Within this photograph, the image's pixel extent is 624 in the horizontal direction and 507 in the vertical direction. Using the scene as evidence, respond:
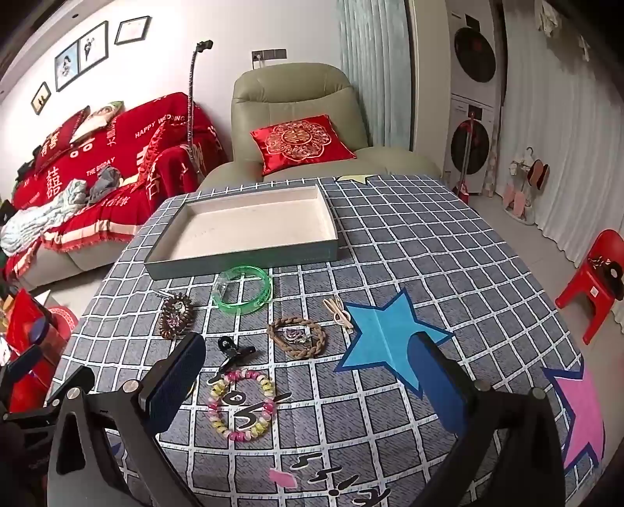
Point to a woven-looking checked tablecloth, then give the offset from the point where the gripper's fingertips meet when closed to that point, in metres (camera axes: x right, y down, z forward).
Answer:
(429, 249), offset (0.189, -0.062, 0.205)

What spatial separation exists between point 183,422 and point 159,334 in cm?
11.5

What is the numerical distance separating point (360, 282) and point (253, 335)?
14.4 centimetres

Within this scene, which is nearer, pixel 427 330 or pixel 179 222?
pixel 427 330

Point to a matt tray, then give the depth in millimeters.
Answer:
(241, 257), 309 millimeters

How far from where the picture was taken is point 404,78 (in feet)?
2.888

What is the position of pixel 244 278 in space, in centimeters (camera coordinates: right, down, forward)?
(-8.2, 1.6, 31.6)

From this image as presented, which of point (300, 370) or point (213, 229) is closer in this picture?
point (300, 370)

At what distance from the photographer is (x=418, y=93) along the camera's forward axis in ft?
3.040

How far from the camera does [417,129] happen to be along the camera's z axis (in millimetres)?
1067

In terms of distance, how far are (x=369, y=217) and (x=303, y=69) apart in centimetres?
126.4

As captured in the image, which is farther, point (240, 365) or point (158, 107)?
point (158, 107)

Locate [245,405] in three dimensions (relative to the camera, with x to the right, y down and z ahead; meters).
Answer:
(-0.054, 0.125, 0.185)

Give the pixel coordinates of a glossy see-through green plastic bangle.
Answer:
(241, 288)

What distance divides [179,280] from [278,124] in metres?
1.075

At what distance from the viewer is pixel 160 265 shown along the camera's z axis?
0.304 m

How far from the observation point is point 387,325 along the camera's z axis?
0.798 feet

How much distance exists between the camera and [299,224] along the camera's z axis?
0.406 meters

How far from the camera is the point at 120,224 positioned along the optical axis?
914mm

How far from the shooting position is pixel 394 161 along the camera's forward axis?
89.9cm
